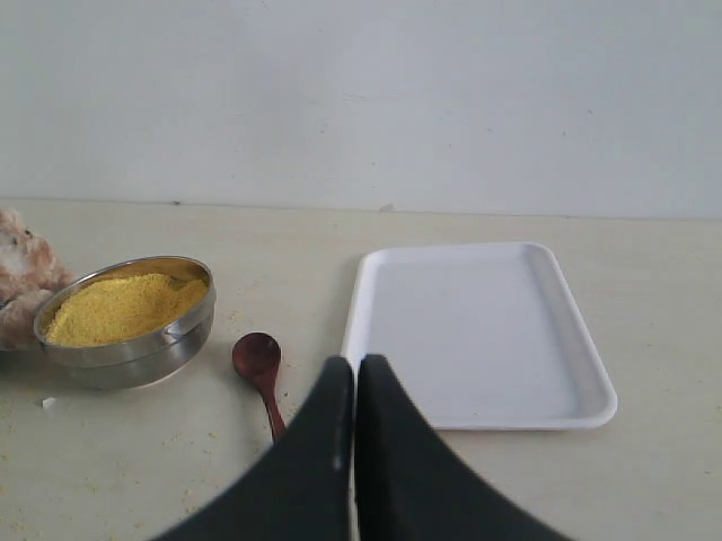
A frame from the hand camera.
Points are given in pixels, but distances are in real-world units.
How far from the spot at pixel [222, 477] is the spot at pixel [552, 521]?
Approximately 8 in.
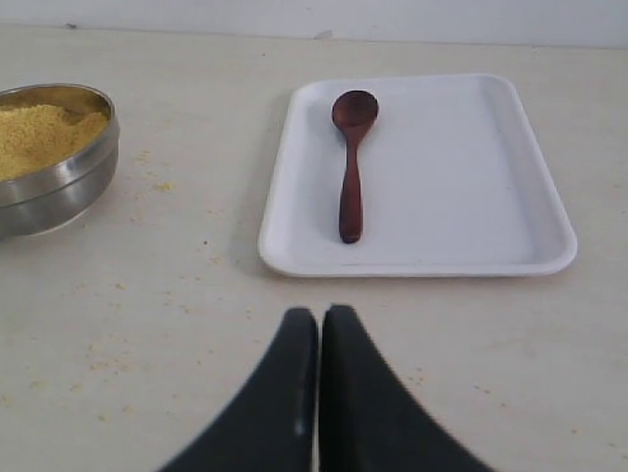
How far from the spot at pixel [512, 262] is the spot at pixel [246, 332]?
Approximately 7 in.
